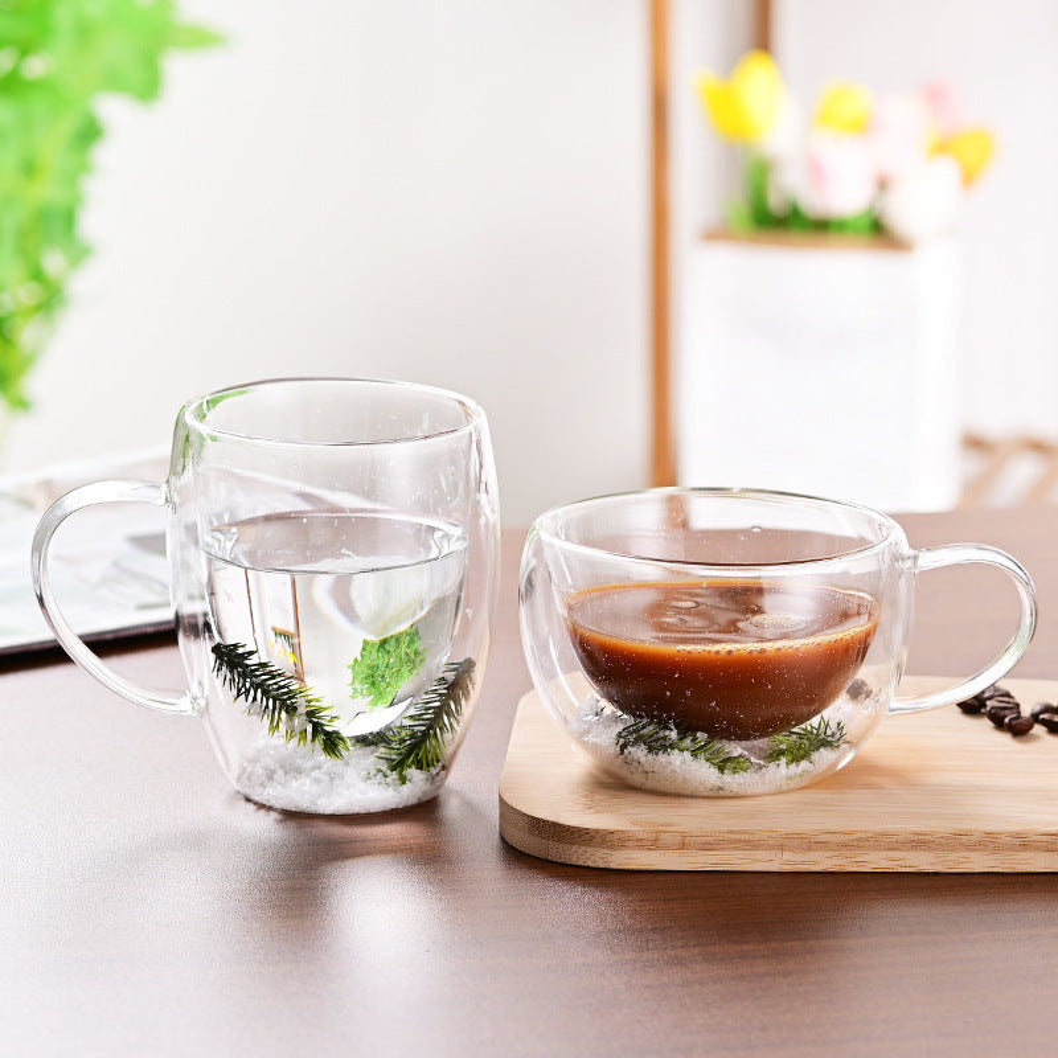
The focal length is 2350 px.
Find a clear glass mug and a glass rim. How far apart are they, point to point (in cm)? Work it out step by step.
Clear glass mug: pixel (730, 632), depth ≈ 59.3 cm
Glass rim: pixel (718, 493), depth ≈ 66.5 cm
Difference across the image ≈ 3.6 cm
Depth difference = 66.5 - 59.3 = 7.2 cm
Total distance = √(difference across the image² + depth difference²) = √(3.6² + 7.2²) = 8.0 cm
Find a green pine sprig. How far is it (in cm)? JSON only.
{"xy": [278, 700], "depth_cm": 60.4}
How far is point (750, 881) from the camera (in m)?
0.58
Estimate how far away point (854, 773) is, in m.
0.63
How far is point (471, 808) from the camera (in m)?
0.62
